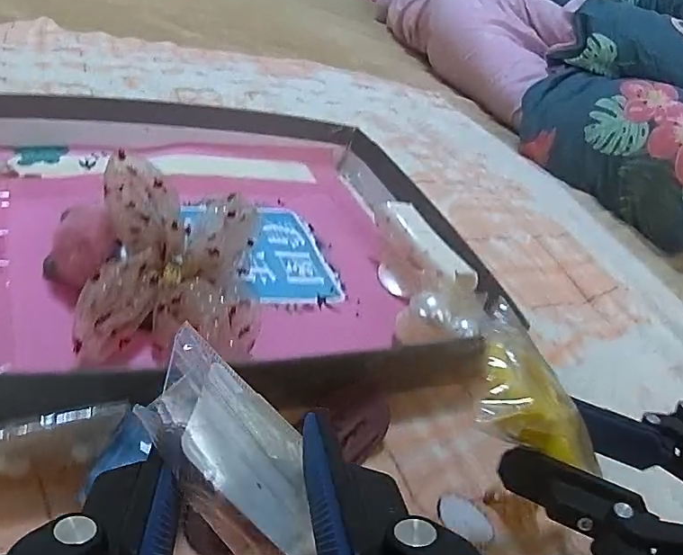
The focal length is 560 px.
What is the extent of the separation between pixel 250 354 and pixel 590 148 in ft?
2.170

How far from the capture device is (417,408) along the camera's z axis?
0.275 m

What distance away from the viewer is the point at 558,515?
0.162m

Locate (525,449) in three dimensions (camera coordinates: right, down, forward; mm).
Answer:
(65, 58, 179)

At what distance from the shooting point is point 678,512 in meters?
0.280

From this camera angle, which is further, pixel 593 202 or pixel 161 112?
pixel 593 202

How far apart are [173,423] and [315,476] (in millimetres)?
28

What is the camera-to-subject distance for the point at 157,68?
0.479 meters

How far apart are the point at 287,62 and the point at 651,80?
0.563 metres

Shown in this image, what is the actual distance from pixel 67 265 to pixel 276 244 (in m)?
0.134

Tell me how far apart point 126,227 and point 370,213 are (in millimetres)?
216

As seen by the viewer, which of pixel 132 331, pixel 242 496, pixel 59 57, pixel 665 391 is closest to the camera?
pixel 242 496

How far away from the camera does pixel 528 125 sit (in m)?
0.788

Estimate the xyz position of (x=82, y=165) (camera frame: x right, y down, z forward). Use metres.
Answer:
(-0.162, -0.073, 0.320)

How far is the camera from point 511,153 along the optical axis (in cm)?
72.5

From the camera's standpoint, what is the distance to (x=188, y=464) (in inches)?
3.63

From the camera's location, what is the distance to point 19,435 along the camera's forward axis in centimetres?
14.4

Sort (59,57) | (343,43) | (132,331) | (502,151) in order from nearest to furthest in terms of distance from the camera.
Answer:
(132,331) < (59,57) < (502,151) < (343,43)

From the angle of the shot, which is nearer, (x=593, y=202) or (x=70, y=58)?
(x=70, y=58)

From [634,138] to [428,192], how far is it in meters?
0.395

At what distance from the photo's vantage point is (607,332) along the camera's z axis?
1.405 ft

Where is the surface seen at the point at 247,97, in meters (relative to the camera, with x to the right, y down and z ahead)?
(-0.084, -0.169, 0.495)

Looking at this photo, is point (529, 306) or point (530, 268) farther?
point (530, 268)
